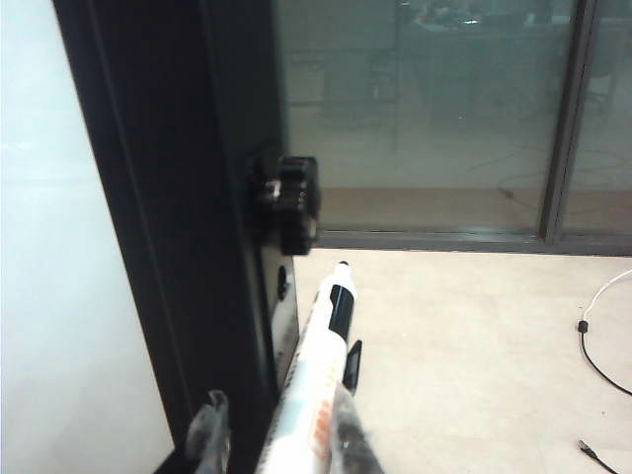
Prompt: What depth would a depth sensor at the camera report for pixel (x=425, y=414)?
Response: 1.15 m or so.

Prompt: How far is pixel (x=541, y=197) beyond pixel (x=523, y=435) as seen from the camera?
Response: Depth difference is 0.70 m.

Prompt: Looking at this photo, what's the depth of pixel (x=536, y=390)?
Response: Roughly 1.20 m.

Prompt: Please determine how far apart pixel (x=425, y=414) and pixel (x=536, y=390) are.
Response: Estimated: 0.32 m.

